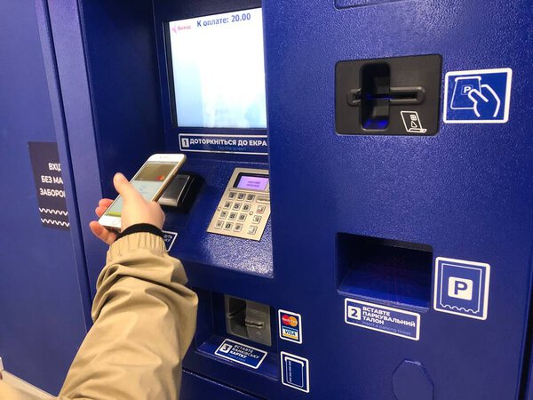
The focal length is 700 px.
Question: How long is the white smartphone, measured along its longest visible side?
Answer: 0.130 metres

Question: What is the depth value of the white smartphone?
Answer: 0.859 metres

